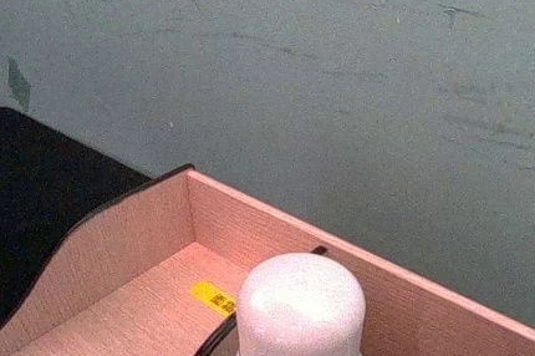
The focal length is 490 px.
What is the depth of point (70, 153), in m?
0.619
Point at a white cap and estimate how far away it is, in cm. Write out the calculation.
Position in the image: (299, 301)
Endpoints: (238, 325), (362, 325)
Apparent span = 362 - 238 = 124 px
Physical span ≈ 3.2 cm
Distance = focal length · physical span / apparent span = 490 · 3.2 / 124 = 12.6 cm
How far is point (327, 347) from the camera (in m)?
0.120
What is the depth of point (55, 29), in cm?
55.3
